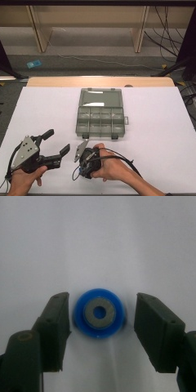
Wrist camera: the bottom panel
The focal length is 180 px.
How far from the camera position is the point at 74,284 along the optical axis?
11.0cm

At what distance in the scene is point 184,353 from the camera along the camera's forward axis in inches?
2.58

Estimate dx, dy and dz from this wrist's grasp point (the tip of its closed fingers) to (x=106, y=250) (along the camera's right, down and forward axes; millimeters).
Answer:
(4, -37, 2)

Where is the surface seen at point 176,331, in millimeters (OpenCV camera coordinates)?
(28, 13, 66)

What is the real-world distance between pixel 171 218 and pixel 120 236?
37mm

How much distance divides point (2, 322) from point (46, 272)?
0.040 m

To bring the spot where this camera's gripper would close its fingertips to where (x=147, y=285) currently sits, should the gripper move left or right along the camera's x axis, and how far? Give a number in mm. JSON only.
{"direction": "right", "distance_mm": 29}

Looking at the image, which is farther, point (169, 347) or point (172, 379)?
point (172, 379)

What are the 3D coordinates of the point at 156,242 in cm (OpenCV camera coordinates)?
(3.8, -3.4, 11.8)

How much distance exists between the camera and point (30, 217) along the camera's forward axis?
11.6 centimetres

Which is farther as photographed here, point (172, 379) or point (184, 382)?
point (172, 379)

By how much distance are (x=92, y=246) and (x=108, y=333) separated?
0.056 m

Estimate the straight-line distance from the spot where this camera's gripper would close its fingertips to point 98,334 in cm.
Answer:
1.8

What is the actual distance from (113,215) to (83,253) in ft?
0.111

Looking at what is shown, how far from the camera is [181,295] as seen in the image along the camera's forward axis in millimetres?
113

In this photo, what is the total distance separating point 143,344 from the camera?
0.082 m

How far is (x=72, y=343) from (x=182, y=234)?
0.326 ft

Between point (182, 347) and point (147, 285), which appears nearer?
point (182, 347)

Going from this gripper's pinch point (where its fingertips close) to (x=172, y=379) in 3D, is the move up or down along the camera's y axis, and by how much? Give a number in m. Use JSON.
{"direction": "down", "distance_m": 0.040}

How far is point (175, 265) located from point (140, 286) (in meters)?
0.026

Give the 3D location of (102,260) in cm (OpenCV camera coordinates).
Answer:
(0.3, -2.2, 11.4)

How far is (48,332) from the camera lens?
68 millimetres

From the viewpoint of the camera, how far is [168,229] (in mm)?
120

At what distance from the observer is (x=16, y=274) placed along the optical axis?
10.9cm

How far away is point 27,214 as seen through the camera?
0.116 m
